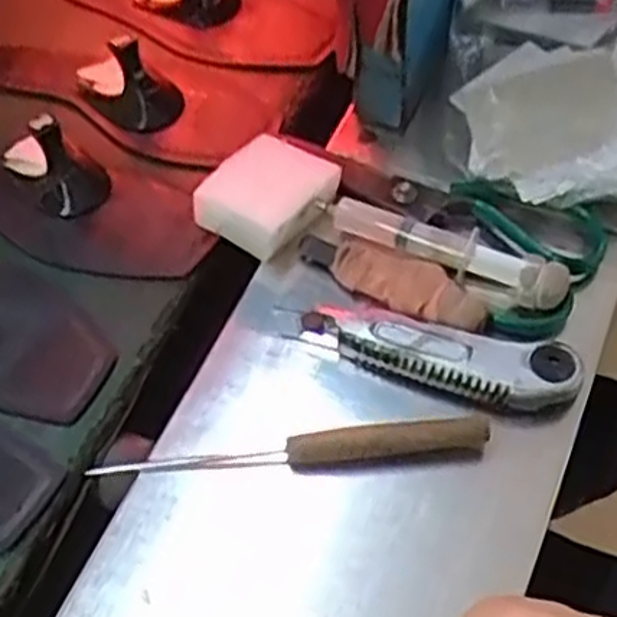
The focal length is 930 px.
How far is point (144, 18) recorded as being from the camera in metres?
0.738

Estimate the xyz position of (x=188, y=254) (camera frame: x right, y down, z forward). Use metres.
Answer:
(-0.073, -0.032, 0.577)

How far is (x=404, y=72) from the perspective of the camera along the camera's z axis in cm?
58.6

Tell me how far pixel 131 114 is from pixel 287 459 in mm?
309

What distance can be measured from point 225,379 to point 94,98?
0.912ft

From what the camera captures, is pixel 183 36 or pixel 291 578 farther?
pixel 183 36

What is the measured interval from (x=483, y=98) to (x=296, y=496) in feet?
0.914

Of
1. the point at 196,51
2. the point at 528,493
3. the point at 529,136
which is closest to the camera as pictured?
the point at 528,493

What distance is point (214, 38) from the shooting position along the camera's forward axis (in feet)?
2.404

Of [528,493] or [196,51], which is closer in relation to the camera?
[528,493]

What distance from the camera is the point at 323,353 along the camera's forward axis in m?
0.505

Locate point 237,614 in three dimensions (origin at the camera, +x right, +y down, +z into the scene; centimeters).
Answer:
(-3.3, 13.9, 41.2)

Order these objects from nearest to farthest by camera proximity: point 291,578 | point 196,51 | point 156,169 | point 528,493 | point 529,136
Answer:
point 291,578 → point 528,493 → point 529,136 → point 156,169 → point 196,51

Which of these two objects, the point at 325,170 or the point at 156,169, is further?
the point at 156,169

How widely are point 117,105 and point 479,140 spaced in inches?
10.10

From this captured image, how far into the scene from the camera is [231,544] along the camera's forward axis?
0.437 meters

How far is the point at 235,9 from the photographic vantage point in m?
0.745

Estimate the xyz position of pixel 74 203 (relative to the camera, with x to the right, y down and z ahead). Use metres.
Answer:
(-0.147, -0.064, 0.603)

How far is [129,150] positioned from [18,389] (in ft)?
0.638

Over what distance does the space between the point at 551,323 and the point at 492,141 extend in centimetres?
12.0

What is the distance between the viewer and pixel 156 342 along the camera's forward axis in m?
0.543

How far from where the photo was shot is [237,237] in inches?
21.80

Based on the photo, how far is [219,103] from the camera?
0.664 meters
